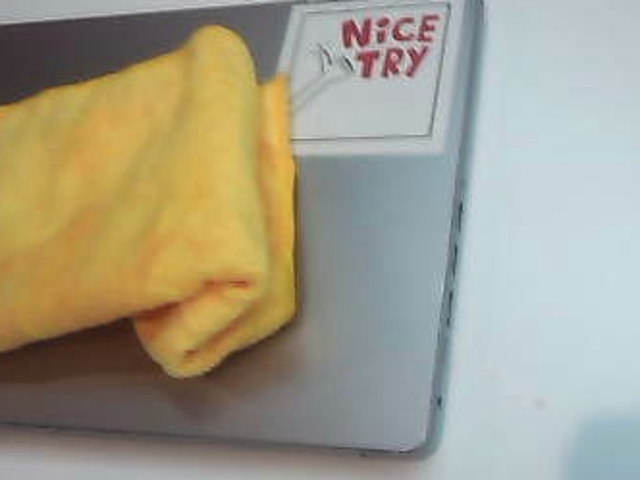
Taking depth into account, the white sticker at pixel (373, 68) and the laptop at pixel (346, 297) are 11.8 cm apart.
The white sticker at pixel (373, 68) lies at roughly 41.5 cm from the camera.
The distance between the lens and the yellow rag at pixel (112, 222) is 37.3 cm.
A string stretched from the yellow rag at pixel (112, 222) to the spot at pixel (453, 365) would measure 15.3 cm.
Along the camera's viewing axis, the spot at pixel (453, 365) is 35.7 cm out.
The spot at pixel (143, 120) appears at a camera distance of 41.6 cm.
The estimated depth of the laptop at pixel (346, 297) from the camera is 36.5 cm.
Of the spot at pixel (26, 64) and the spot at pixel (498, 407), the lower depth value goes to the spot at pixel (498, 407).
